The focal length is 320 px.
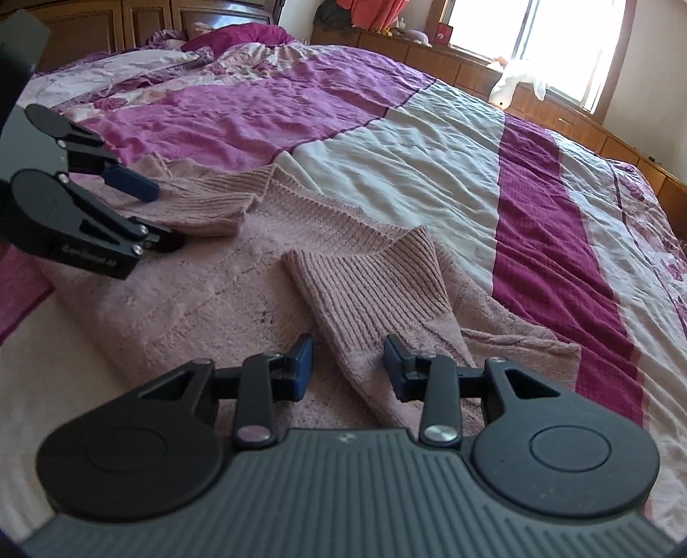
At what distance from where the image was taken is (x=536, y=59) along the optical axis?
1806 millimetres

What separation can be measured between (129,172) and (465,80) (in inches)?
85.14

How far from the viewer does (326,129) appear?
50.7 centimetres

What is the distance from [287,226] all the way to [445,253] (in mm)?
131

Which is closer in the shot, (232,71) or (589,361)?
(589,361)

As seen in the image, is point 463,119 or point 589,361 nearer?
point 589,361

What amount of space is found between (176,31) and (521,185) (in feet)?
4.684

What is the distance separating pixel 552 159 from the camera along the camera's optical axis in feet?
2.291

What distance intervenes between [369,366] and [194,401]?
0.084m

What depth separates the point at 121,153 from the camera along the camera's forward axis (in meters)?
0.311

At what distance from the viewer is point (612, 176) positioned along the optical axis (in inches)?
26.94

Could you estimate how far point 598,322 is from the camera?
240 mm

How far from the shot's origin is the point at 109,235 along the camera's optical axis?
0.431 feet

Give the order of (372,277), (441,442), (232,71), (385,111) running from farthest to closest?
(232,71) > (385,111) > (372,277) > (441,442)

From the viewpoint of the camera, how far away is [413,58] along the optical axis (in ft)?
6.009

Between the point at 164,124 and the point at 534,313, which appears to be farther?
the point at 164,124

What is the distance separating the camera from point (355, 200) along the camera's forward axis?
0.338 metres

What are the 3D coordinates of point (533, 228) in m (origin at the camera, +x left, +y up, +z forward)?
(-0.247, 0.049, 0.372)

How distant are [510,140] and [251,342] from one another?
846 millimetres

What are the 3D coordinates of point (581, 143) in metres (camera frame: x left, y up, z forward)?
(-1.548, 0.813, 1.586)

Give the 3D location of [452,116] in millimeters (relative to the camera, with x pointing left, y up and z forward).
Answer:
(-280, 401, 764)

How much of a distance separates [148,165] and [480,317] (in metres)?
0.349

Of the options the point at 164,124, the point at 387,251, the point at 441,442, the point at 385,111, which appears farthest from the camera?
the point at 385,111
